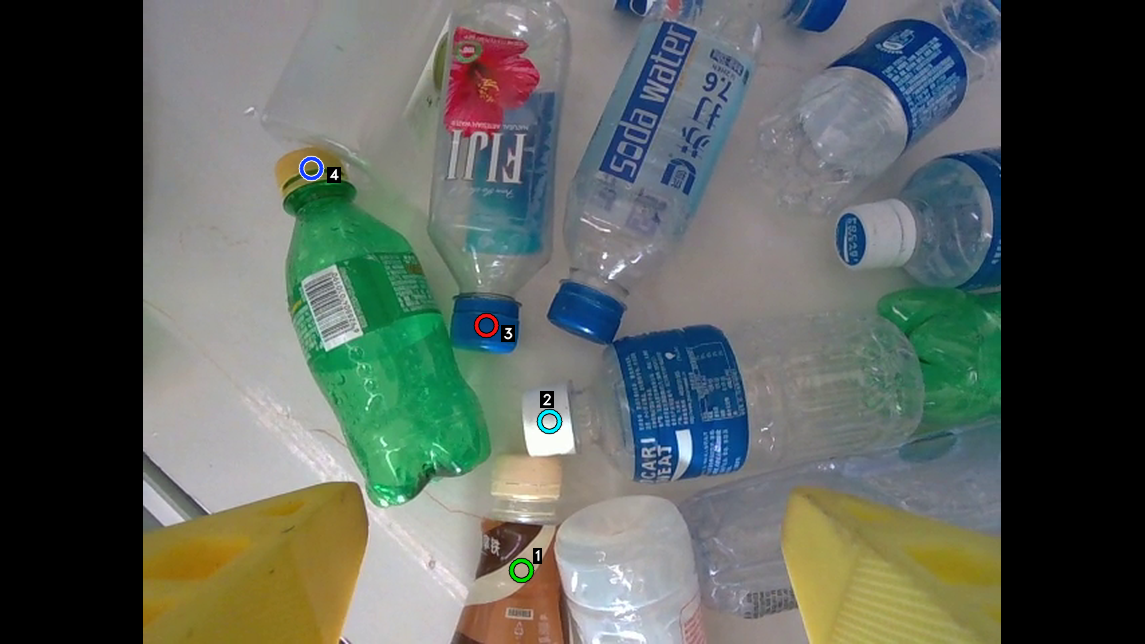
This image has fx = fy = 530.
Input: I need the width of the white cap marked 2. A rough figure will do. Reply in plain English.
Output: Around 2 cm across.
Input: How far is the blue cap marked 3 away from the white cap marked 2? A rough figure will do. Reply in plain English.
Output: Looks like 5 cm.
